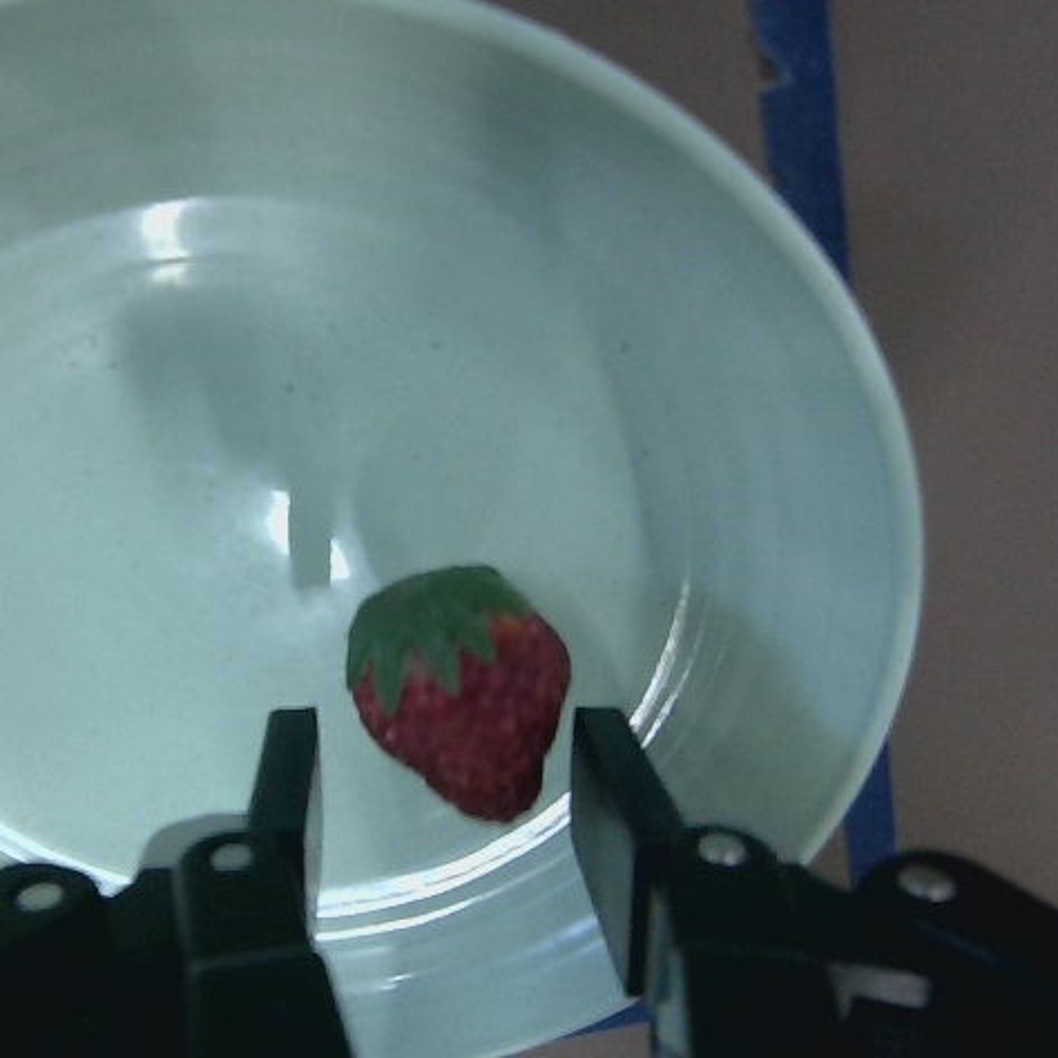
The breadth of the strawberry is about 1.5 inches.
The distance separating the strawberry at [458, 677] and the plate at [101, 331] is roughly 2.8 inches.
